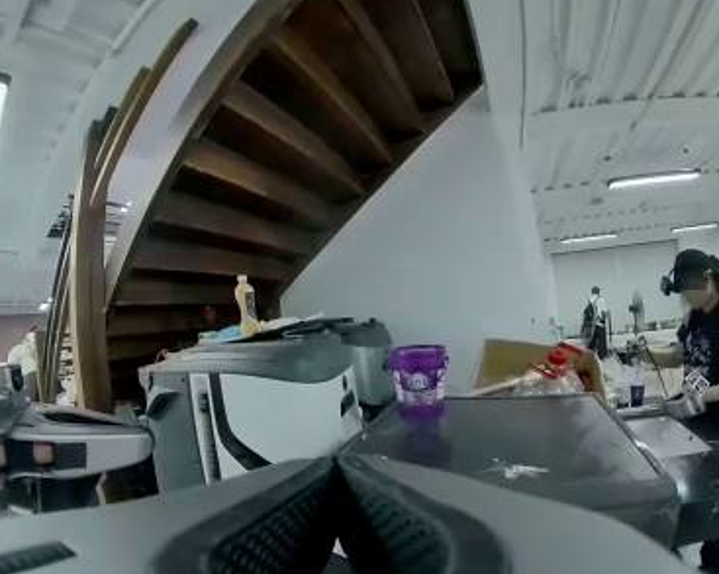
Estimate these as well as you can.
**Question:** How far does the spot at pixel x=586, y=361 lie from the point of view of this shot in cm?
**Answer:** 115.4 cm from the camera.

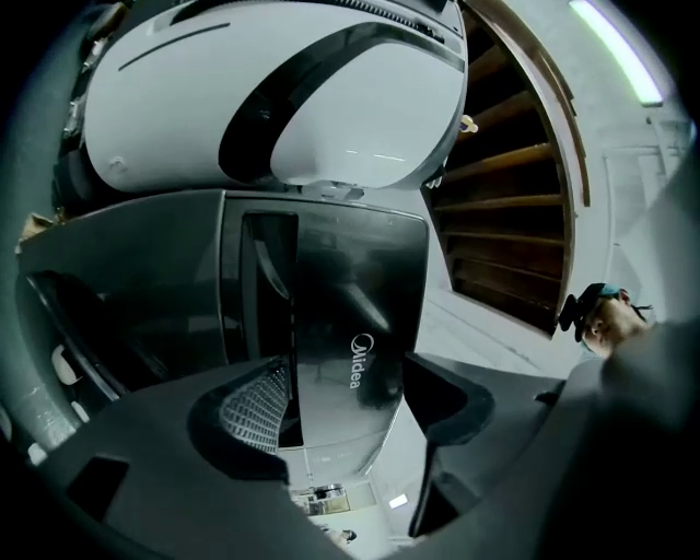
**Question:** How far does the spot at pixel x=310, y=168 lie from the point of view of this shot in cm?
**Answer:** 30.1 cm from the camera.

